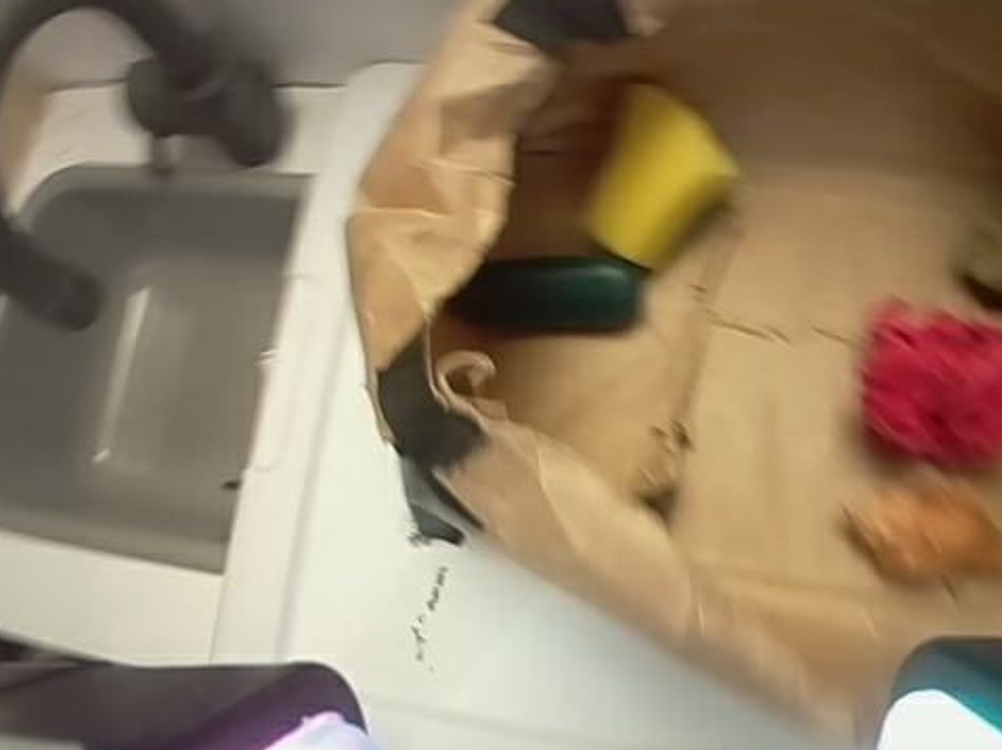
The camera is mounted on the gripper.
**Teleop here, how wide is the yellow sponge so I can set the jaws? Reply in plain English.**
The width of the yellow sponge is 3.9 cm.

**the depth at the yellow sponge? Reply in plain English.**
In camera coordinates, the yellow sponge has a depth of 23.6 cm.

